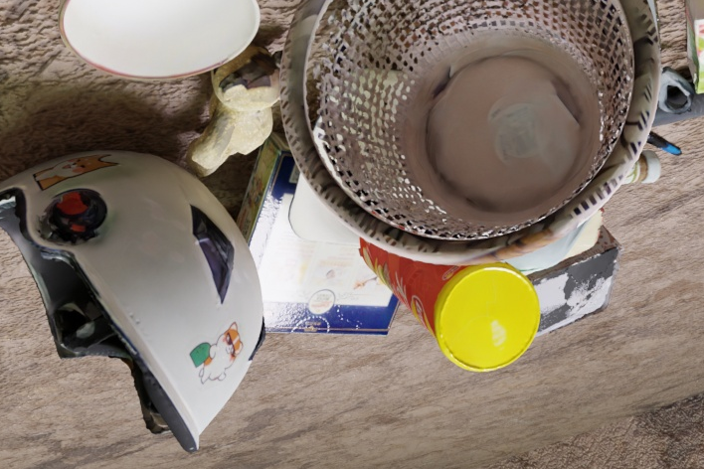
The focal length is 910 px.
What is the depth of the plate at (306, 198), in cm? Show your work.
Opposite edges: (278, 53), (355, 243)
Real span parallel to the image plane ≈ 17.3 cm
Apparent span = sqrt((355 - 278)^2 + (243 - 53)^2) = 205 px
Distance = focal length * real span / apparent span = 910 * 17.3 / 205 = 76.8 cm
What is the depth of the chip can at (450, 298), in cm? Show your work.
Opposite edges: (365, 263), (537, 294)
Real span parallel to the image plane ≈ 12.9 cm
Apparent span = sqrt((537 - 365)^2 + (294 - 263)^2) = 175 px
Distance = focal length * real span / apparent span = 910 * 12.9 / 175 = 67.1 cm
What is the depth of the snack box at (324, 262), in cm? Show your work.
Opposite edges: (261, 146), (386, 334)
Real span parallel to the image plane ≈ 20.7 cm
Apparent span = sqrt((386 - 261)^2 + (334 - 146)^2) = 226 px
Distance = focal length * real span / apparent span = 910 * 20.7 / 226 = 83.3 cm
